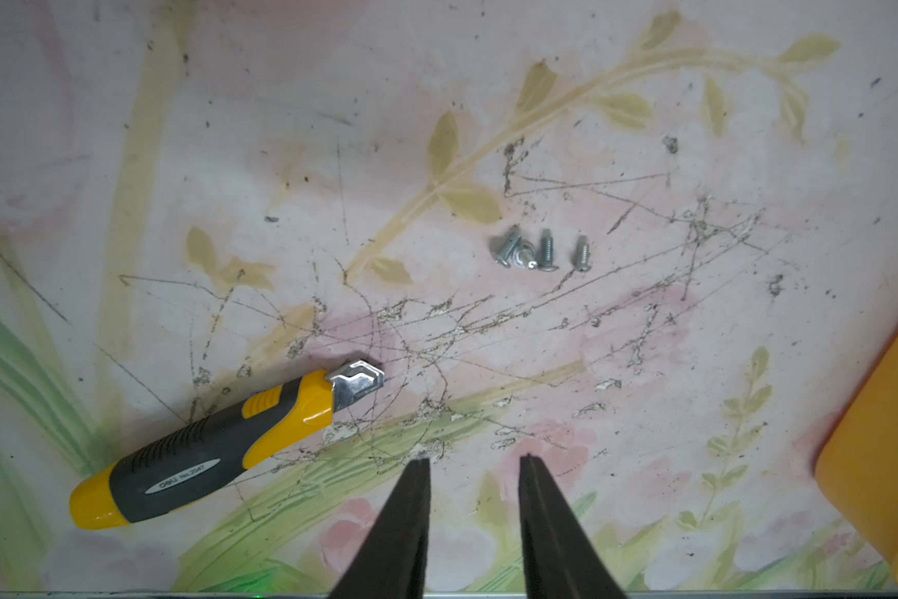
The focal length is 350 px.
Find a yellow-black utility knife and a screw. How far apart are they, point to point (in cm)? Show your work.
Yellow-black utility knife: pixel (188, 464), depth: about 16.7 cm
Screw: pixel (582, 267), depth: about 17.7 cm
Gap in the image plane: about 21.2 cm
Depth gap = 17.7 - 16.7 = 1.0 cm
Total distance = sqrt(gap in the image plane^2 + depth gap^2) = sqrt(21.2^2 + 1.0^2) = 21.2 cm
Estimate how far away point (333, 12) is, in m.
0.130
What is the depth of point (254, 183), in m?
0.146
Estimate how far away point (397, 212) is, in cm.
15.9
